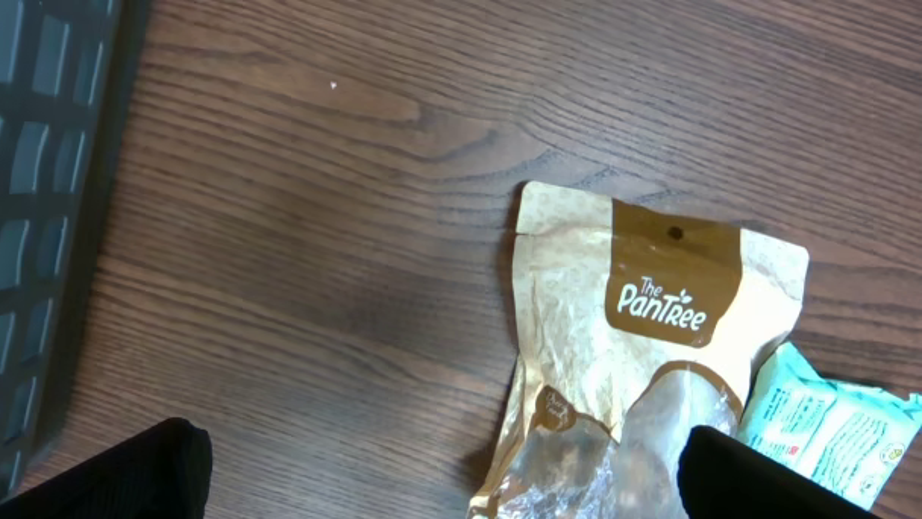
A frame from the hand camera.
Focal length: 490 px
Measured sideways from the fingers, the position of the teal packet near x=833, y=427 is 7.7 in to the right.
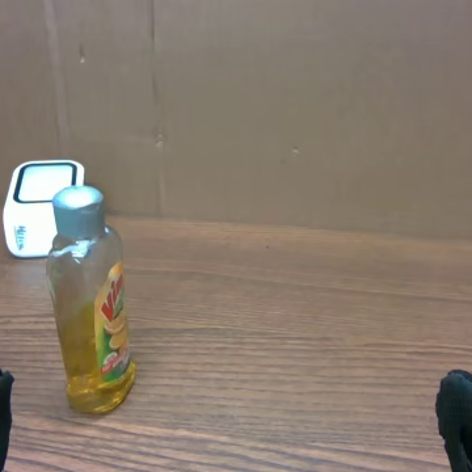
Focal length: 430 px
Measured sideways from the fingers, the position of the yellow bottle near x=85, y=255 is 3.8 in to the left.
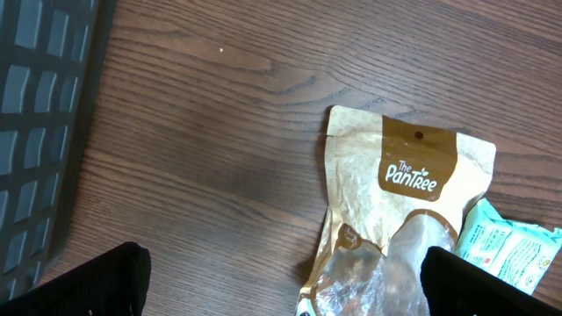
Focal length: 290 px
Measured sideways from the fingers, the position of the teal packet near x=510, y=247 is 7.7 in to the right.
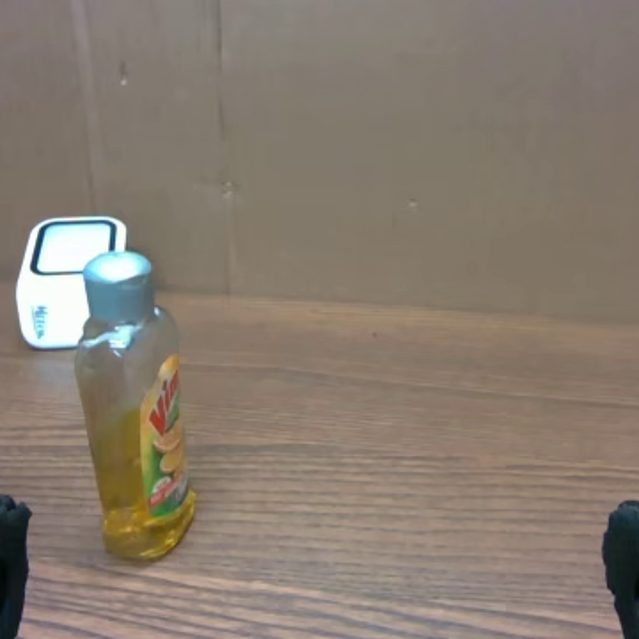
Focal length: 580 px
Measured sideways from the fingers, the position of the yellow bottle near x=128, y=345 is 3.8 in to the left.
